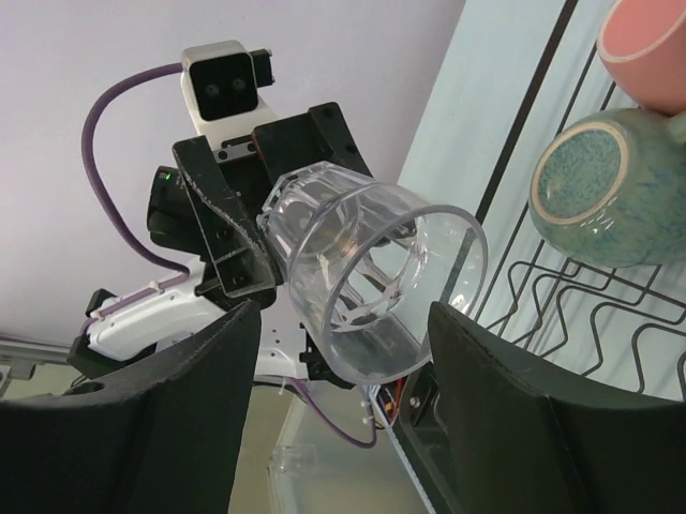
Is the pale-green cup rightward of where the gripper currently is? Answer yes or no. Yes.
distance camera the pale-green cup Roughly 9.8 in.
